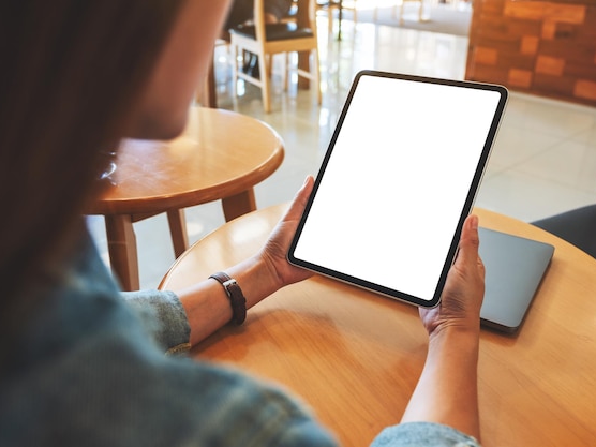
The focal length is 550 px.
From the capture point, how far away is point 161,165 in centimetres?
117

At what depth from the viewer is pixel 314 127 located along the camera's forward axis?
3.21 meters

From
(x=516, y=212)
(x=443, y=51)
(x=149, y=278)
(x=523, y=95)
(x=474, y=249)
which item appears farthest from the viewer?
(x=443, y=51)

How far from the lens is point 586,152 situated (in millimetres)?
2772

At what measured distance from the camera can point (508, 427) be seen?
54 centimetres

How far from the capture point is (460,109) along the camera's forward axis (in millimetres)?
687

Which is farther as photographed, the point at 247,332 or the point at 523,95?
the point at 523,95

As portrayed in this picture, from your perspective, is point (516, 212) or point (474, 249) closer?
point (474, 249)

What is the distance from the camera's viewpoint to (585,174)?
252 cm

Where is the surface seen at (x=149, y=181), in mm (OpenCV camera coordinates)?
(-292, -82, 1090)

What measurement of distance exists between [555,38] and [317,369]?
364 centimetres

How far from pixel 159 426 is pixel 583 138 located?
10.6 ft

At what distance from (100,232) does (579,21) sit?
314 centimetres

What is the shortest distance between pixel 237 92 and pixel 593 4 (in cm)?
239

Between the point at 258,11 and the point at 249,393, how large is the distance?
3159 millimetres

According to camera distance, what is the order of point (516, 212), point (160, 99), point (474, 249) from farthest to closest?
point (516, 212) → point (474, 249) → point (160, 99)

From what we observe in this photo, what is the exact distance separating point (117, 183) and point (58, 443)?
90 centimetres

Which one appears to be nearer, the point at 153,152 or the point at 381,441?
the point at 381,441

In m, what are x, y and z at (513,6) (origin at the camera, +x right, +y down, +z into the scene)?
(1.47, -1.48, 3.71)

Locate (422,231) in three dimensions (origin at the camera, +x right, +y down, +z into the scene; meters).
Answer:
(0.15, 0.01, 0.67)

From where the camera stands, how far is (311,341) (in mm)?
664

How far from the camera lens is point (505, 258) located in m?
0.79

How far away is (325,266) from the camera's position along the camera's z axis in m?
0.73
